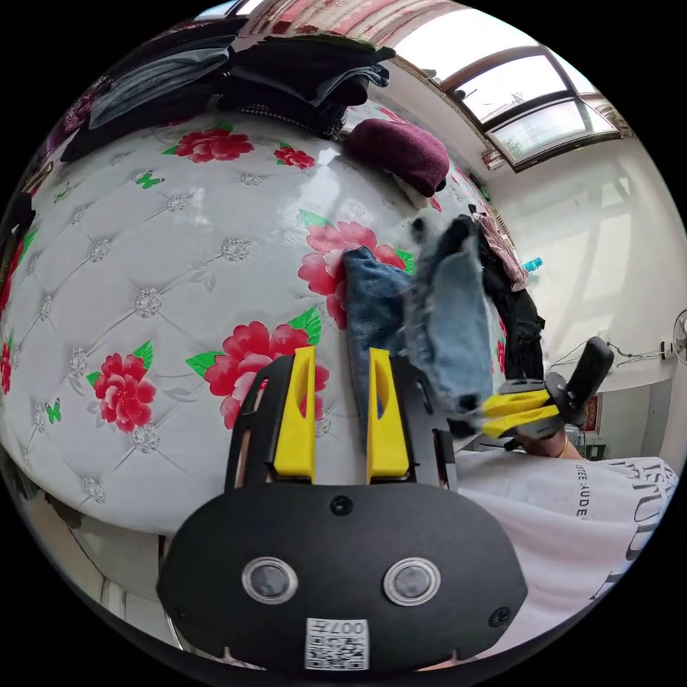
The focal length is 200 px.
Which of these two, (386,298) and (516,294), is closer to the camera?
(386,298)

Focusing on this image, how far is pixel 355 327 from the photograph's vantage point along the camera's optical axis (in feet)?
0.764

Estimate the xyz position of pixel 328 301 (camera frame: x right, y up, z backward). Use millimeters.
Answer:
(-23, 58, -243)

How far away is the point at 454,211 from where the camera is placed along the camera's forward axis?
1.976ft

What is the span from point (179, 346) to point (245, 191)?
220mm

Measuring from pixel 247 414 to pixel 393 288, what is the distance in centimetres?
21.6

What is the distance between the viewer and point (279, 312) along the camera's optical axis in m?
0.211

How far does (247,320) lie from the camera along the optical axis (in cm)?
19.3

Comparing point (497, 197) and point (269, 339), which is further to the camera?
point (497, 197)

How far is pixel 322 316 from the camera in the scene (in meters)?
0.236

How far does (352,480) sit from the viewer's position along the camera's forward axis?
0.714 feet

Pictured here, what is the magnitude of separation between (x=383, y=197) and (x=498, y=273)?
597 millimetres

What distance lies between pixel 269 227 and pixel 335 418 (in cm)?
24.8

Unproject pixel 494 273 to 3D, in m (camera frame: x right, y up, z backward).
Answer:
(0.566, 0.289, -0.619)

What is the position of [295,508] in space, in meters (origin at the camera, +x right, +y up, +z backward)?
(-0.014, -0.044, -0.044)

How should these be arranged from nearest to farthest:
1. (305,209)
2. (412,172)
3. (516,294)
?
(305,209) < (412,172) < (516,294)

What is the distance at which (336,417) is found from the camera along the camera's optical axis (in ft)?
0.735

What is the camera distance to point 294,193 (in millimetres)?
245

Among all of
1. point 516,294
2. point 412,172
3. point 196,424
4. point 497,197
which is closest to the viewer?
point 196,424

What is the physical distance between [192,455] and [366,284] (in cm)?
26.0

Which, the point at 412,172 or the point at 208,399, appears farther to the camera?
the point at 412,172

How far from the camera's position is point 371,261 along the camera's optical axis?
0.233m

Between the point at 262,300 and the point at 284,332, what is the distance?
0.042 m
